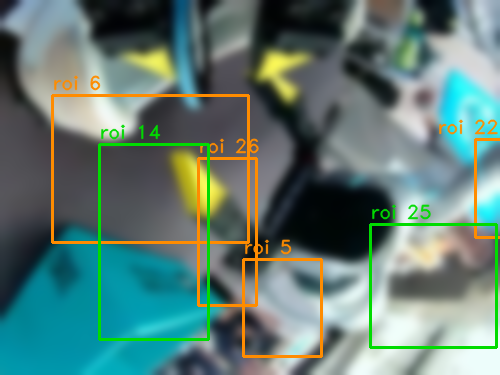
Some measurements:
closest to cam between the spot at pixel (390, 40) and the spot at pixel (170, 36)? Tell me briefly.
It's the spot at pixel (170, 36).
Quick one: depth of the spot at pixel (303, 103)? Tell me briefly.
About 0.201m from the camera.
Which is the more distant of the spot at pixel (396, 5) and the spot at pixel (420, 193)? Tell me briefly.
The spot at pixel (396, 5), it's more distant.
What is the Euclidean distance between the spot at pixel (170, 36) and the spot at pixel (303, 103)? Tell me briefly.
About 0.144m.
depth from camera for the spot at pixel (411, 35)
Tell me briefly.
Its depth is about 1.421m.
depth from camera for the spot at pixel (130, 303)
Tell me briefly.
It's roughly 0.211m from the lens.
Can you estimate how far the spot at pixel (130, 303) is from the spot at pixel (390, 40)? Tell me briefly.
The distance is about 2.135m.
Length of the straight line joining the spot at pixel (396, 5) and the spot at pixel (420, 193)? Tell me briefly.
About 1.698m apart.
